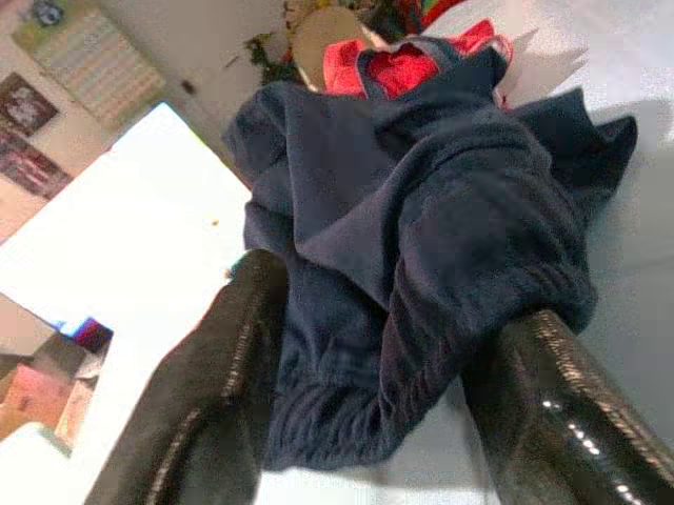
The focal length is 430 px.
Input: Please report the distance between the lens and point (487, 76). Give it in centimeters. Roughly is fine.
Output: 28 cm.
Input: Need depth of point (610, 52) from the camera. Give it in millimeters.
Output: 306 mm.
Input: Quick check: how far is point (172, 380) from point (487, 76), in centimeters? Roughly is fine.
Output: 29 cm.
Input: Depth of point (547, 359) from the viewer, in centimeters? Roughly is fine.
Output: 6 cm.
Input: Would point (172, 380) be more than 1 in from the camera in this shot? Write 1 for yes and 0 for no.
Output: 1
